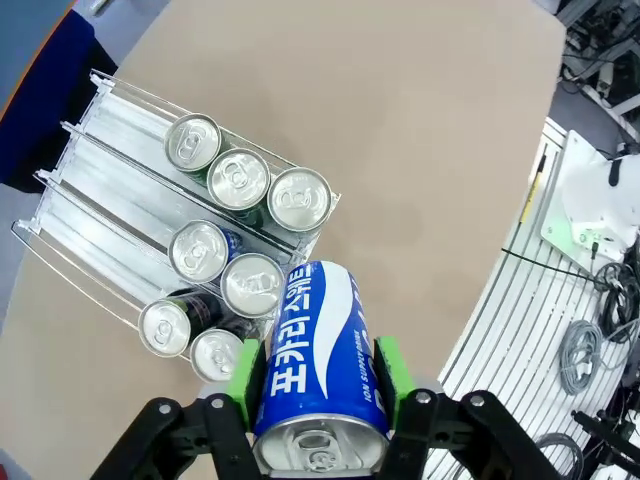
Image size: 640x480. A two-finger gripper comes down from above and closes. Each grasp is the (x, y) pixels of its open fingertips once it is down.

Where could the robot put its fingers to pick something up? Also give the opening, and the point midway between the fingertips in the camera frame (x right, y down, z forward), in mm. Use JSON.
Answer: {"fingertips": [[222, 221], [263, 150]], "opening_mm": 73, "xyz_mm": [-70, -51, 311]}

